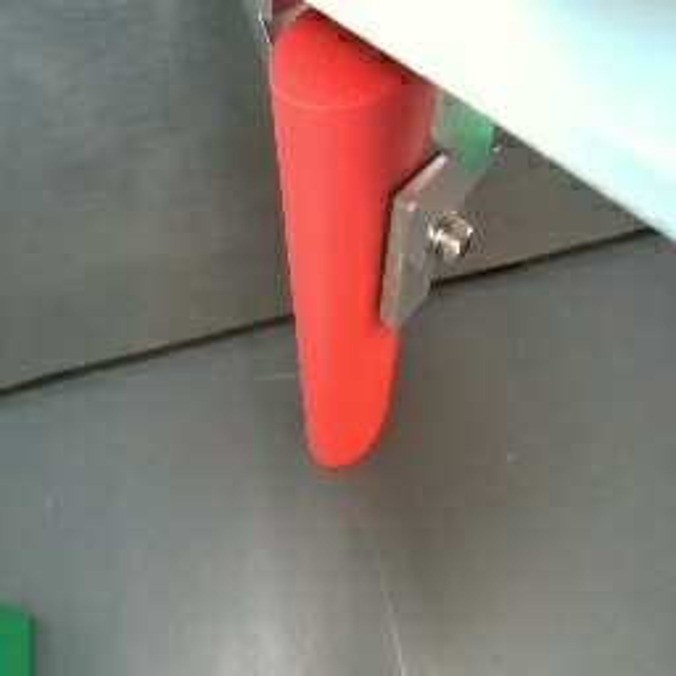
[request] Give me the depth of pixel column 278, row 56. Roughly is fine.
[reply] ~105 millimetres
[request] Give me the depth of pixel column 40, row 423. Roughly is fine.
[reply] ~228 millimetres
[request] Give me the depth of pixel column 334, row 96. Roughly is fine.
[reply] ~97 millimetres
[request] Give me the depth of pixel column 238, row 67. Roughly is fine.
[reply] ~219 millimetres
